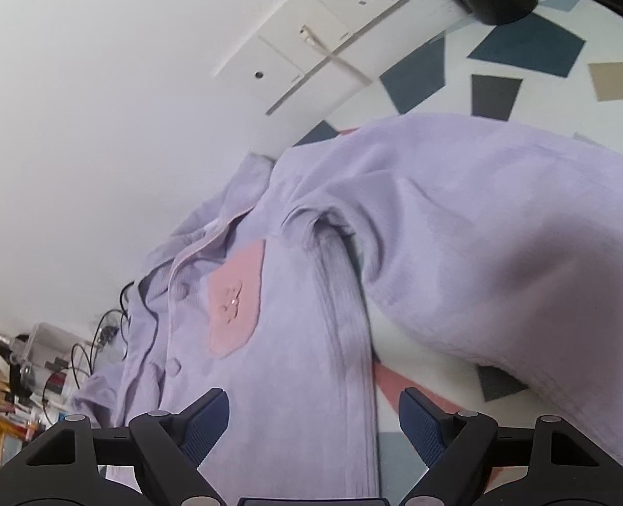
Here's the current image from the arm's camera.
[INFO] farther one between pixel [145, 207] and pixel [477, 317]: Pixel [145, 207].
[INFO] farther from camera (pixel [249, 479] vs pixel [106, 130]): Pixel [106, 130].
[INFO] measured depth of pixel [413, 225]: 29.0 cm.
